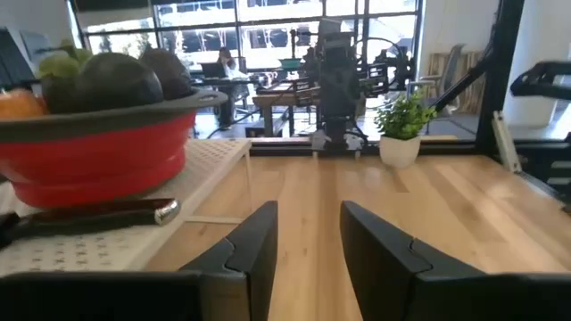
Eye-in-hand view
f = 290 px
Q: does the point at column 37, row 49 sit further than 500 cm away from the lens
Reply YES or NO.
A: NO
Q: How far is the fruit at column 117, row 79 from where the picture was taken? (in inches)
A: 7.9 in
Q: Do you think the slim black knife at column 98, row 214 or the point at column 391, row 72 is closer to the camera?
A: the slim black knife at column 98, row 214
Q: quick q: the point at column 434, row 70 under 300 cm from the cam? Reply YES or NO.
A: NO
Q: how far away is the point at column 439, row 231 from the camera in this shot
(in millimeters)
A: 417 mm
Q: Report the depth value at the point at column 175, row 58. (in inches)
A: 11.5 in
